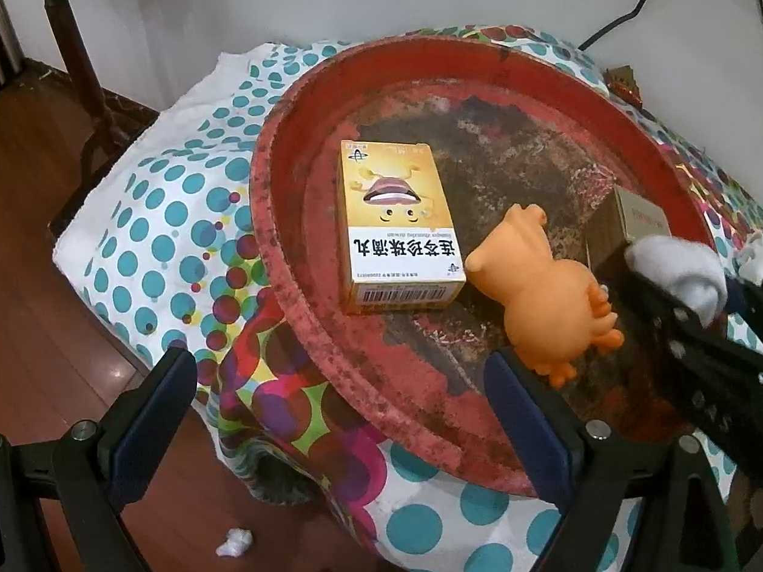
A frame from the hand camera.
### Looking at the gripper camera image, is the yellow medicine box at (397, 224) wider than 80mm? Write 1 for yes and 0 for no.
0

### Okay, so there's the paper scrap. Is the orange rubber toy closer to the camera than that, or farther?
closer

### Horizontally, relative to the yellow medicine box at (397, 224), is the gold box at (640, 218) left or right in the picture?
right

